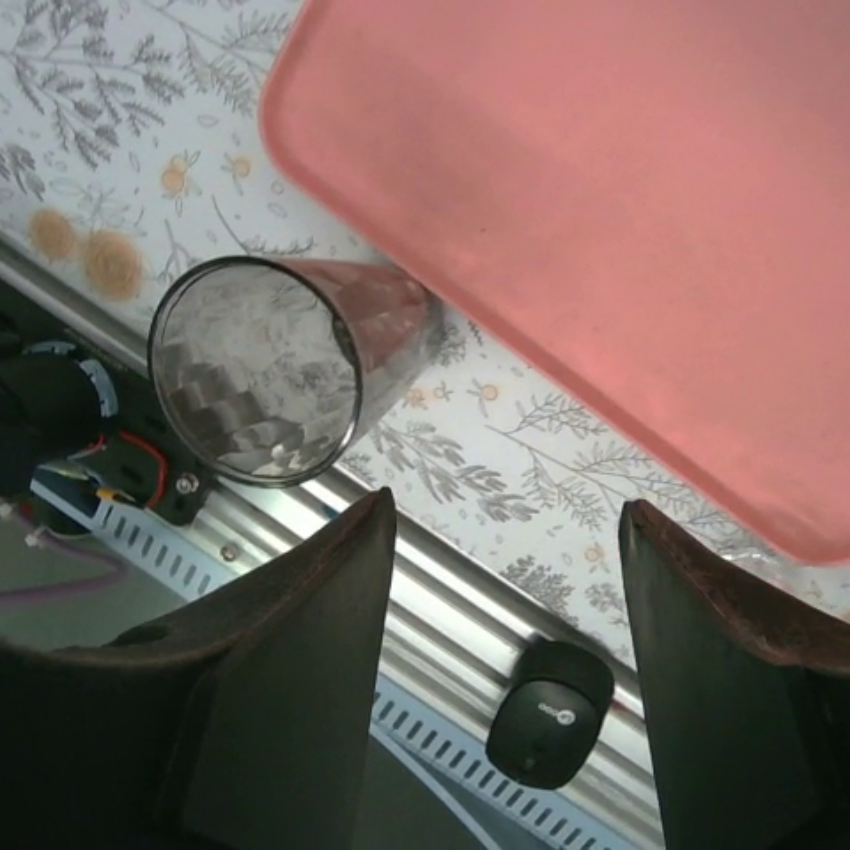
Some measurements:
Looking down the gripper's axis, the fingertips are behind the salmon-pink plastic tray @ <726, 211> by 20.3 centimeters.
To line up with the salmon-pink plastic tray @ <726, 211>, the gripper must shift right.
